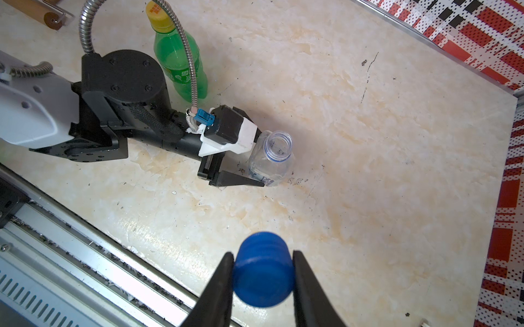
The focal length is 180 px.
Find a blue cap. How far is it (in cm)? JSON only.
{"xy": [264, 269], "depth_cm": 8.1}
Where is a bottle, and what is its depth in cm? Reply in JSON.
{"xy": [168, 47], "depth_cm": 25.4}
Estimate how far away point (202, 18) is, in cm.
41.9
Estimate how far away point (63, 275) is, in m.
0.282
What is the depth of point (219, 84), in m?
0.386
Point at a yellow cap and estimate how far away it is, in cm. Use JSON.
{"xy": [162, 25], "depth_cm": 22.7}
